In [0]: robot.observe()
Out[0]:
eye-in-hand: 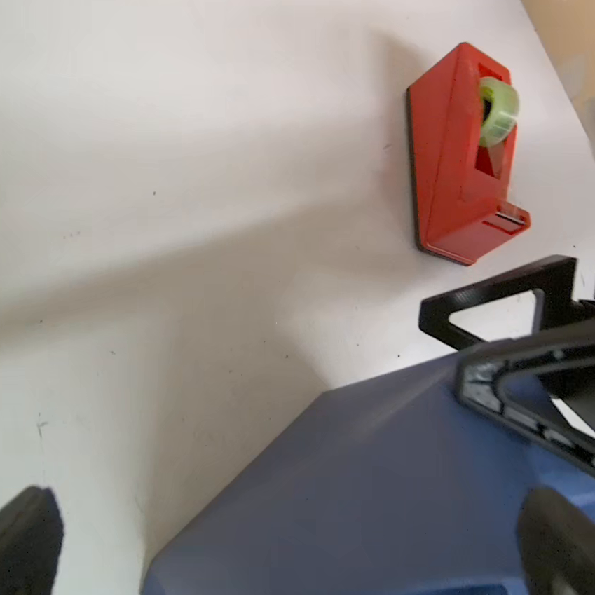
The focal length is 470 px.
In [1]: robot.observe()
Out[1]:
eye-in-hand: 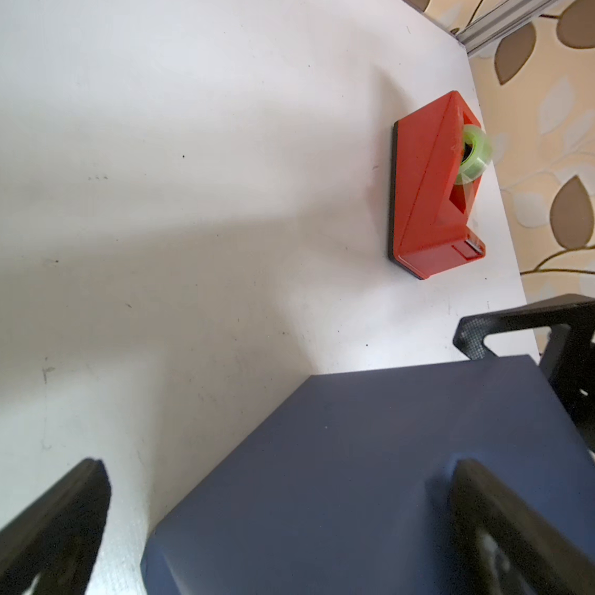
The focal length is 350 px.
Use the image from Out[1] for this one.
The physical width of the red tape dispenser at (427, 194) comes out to 7.8cm.
